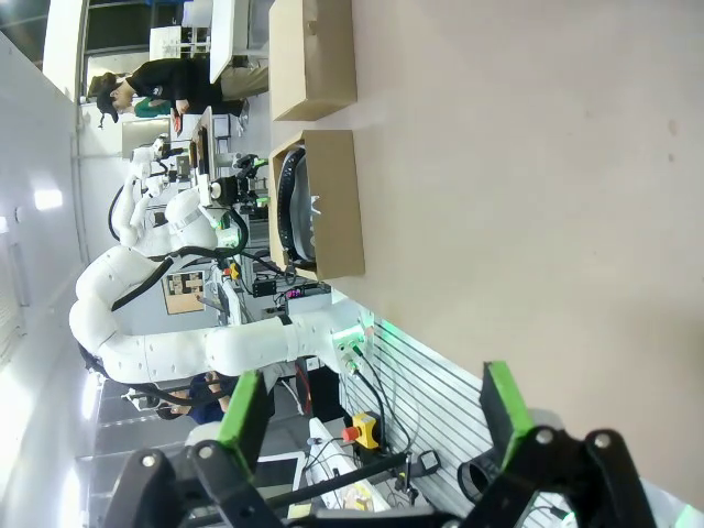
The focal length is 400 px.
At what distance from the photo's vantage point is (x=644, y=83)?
21.8cm

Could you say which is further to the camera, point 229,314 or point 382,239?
point 229,314

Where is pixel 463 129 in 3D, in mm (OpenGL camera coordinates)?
(122, 156, -408)

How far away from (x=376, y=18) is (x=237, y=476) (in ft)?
1.992

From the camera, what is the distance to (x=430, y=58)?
1.416ft

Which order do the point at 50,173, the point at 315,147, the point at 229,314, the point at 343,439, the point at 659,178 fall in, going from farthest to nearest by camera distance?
1. the point at 50,173
2. the point at 229,314
3. the point at 343,439
4. the point at 315,147
5. the point at 659,178

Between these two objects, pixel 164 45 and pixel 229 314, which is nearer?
pixel 229 314

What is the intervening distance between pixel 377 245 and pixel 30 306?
348.9 centimetres

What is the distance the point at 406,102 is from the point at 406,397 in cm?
62.6

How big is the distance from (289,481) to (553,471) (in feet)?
3.580

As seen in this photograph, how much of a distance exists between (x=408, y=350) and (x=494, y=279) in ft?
1.485

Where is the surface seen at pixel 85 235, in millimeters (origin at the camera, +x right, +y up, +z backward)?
(-3796, 497, -4750)

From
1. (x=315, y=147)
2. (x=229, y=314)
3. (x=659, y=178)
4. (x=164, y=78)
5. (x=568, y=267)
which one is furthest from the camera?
(x=229, y=314)

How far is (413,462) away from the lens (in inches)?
33.33

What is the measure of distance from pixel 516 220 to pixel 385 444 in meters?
0.778

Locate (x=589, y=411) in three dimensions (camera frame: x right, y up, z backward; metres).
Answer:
(0.219, -0.131, -0.308)

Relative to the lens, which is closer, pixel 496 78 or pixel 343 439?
pixel 496 78

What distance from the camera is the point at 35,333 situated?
2658 millimetres

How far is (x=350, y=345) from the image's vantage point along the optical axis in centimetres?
96.0

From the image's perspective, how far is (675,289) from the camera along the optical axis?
0.226 m

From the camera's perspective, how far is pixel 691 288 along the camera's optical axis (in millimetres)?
214

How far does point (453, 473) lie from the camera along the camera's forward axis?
722 millimetres

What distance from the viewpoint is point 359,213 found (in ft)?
2.127
